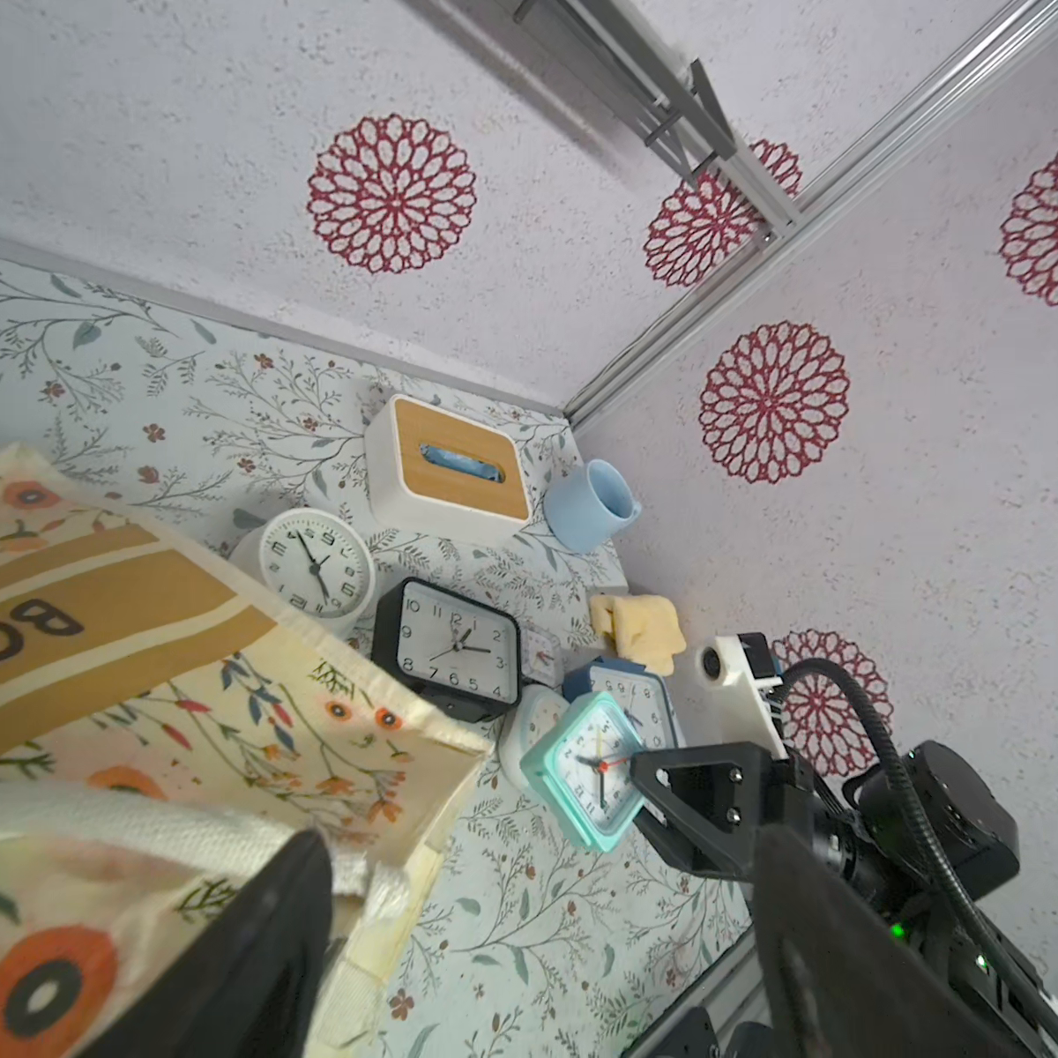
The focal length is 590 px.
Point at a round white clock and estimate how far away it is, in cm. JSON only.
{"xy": [301, 553], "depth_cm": 49.3}
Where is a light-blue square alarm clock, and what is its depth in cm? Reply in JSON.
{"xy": [577, 769], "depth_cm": 32.1}
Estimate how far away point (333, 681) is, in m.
0.284
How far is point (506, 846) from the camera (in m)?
0.538
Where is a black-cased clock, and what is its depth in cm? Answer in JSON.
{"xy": [447, 644], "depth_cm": 56.4}
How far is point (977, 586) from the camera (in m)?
0.646
